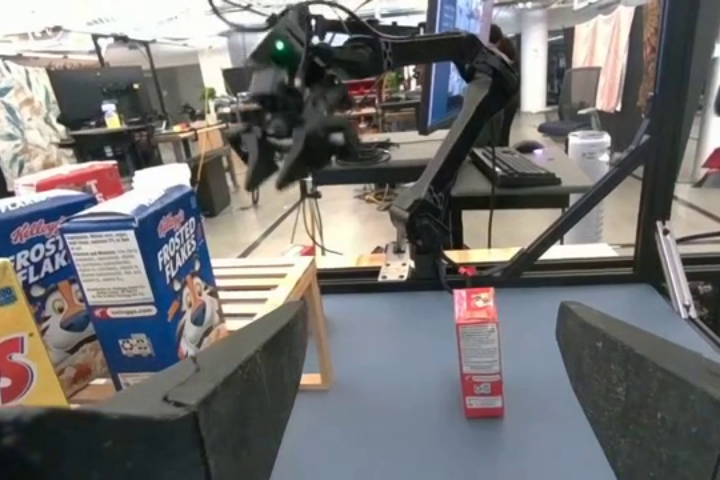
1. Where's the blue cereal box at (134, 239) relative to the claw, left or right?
left
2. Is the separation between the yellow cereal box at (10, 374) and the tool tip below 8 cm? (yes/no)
no
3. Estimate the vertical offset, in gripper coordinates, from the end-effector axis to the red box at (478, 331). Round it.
0.16 m down
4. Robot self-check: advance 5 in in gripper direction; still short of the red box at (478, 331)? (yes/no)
yes
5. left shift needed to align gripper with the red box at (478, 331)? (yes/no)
no
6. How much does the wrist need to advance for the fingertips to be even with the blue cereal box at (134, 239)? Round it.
approximately 0.11 m
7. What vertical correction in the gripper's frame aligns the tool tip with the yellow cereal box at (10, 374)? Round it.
0.05 m down
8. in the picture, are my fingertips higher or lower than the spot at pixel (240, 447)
higher
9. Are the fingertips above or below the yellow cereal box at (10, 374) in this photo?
above
